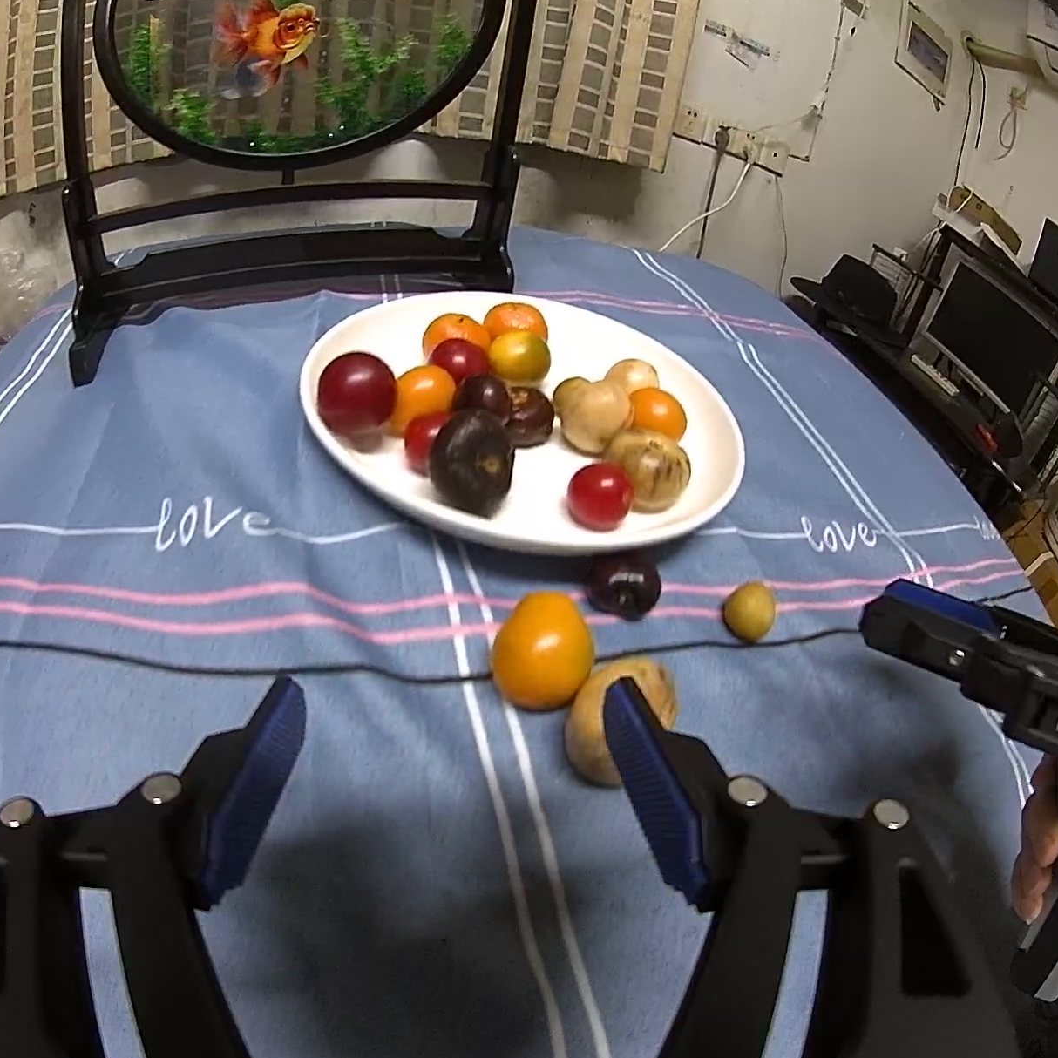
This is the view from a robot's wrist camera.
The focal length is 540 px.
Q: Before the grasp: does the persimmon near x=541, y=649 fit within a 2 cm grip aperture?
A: Nope.
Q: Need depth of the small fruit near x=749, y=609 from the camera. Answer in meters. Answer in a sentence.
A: The range from the camera to the small fruit near x=749, y=609 is 0.220 m.
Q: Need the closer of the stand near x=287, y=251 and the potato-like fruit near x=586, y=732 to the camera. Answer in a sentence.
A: The nearer to the camera, of the stand near x=287, y=251 and the potato-like fruit near x=586, y=732, is the potato-like fruit.
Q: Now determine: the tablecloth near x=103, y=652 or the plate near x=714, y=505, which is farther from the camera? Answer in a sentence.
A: Measured from the camera, the farther of the tablecloth near x=103, y=652 and the plate near x=714, y=505 is the plate.
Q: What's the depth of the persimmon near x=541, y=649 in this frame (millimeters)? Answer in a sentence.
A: The depth of the persimmon near x=541, y=649 is 180 mm.
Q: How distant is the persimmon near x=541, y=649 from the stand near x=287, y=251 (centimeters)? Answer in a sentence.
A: Going straight from the stand near x=287, y=251 to the persimmon near x=541, y=649 covers 37.3 cm.
